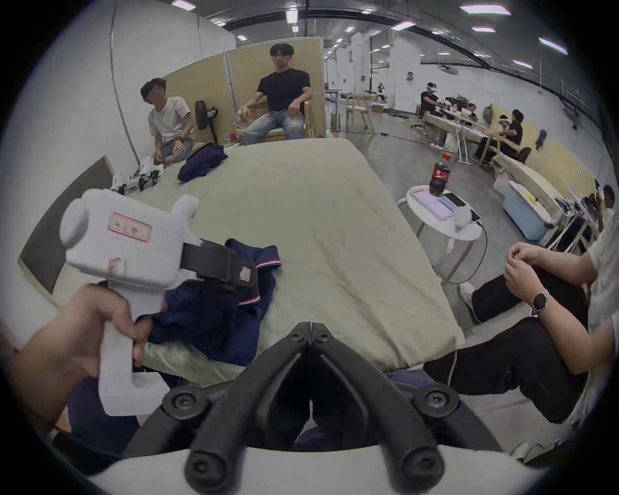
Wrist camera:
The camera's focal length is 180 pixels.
### Compared with the spot at pixel (377,158), is the spot at pixel (276,200) farther from the camera?
(A) Yes
(B) No
B

### I want the one farther from the camera, the spot at pixel (391,123) or the spot at pixel (408,265).
(A) the spot at pixel (408,265)
(B) the spot at pixel (391,123)
B

### what's the real distance the spot at pixel (261,171) to the spot at pixel (276,200)
(A) 37 cm
(B) 25 cm
(C) 12 cm
(D) 17 cm
B

### What's the distance from my viewpoint to the spot at pixel (245,229)?
(A) 32 cm
(B) 46 cm
B

### Tell me the distance between the camera and the spot at pixel (261,171).
(A) 18 cm
(B) 70 cm
(C) 136 cm
(D) 36 cm
B

### What's the range from the camera to the spot at pixel (379,118)?
(A) 407 cm
(B) 617 cm
(C) 937 cm
(D) 1421 cm
A

